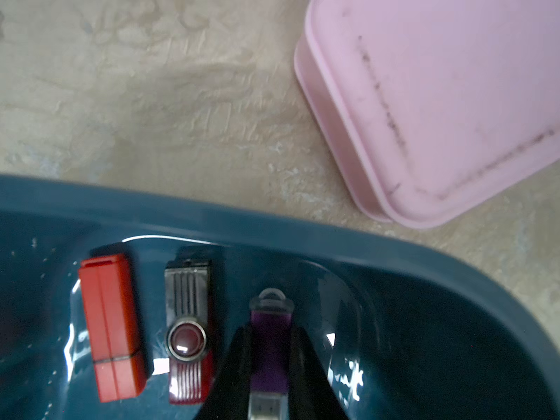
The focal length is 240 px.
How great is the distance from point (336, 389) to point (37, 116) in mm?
176

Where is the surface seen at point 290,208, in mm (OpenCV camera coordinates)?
(4, -1, 109)

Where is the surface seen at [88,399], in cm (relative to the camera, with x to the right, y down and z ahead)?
(-8.6, 7.9, 10.3)

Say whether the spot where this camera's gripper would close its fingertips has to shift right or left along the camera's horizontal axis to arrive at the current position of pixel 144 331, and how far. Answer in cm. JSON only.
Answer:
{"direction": "left", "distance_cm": 5.7}

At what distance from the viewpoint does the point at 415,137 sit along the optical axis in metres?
0.081

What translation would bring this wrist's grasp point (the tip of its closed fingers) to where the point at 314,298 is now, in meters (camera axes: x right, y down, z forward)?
(0.019, -0.012, 0.013)

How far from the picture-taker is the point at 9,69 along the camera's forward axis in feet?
0.317

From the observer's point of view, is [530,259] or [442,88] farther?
[530,259]

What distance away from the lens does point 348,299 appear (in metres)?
0.110

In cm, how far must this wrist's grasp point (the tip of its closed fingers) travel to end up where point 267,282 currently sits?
2.2

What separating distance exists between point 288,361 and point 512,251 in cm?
12.0

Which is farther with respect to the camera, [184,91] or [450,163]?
[184,91]

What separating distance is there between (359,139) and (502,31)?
0.190 ft

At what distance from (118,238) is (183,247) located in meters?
0.028

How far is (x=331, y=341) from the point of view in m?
0.110

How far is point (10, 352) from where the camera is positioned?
0.271 ft

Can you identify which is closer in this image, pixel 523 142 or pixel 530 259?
pixel 523 142

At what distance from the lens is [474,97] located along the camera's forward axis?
0.082m

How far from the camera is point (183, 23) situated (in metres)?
0.102

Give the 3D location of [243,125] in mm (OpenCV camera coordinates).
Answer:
(-17, -35, 106)

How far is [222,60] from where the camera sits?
4.09 inches

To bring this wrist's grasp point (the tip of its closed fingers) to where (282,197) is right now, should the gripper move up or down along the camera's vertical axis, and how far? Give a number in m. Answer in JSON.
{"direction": "up", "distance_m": 0.055}

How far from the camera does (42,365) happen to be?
0.094 m

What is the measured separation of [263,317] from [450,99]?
0.097 m

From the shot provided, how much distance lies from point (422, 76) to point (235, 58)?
0.075m
